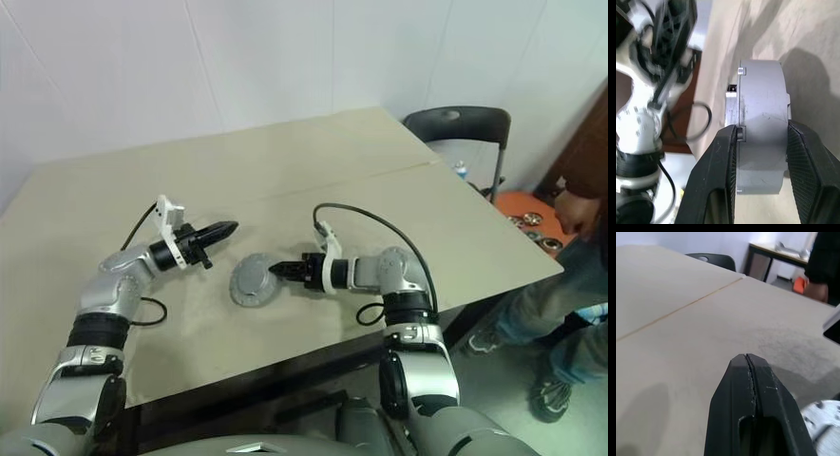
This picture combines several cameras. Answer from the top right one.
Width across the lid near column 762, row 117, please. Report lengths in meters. around 0.022 meters
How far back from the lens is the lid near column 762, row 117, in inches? around 3.6 inches
